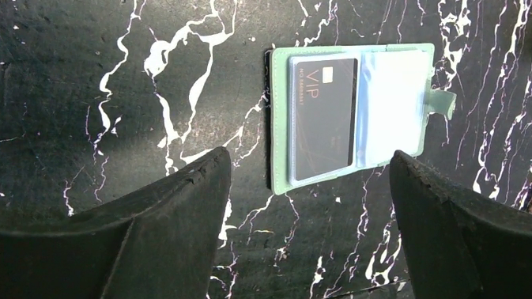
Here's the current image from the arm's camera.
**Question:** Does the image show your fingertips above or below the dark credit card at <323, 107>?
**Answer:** In the image, the fingertips are below the dark credit card at <323, 107>.

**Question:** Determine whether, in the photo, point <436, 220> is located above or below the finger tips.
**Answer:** Point <436, 220> appears below the finger tips in the photo.

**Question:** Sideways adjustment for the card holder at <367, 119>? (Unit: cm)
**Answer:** 4.5 cm right, approximately.

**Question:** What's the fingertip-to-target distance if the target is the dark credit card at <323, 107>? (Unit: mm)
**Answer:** About 99 mm straight-line.

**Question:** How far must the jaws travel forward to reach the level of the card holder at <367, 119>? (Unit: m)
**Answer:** 0.089 m.

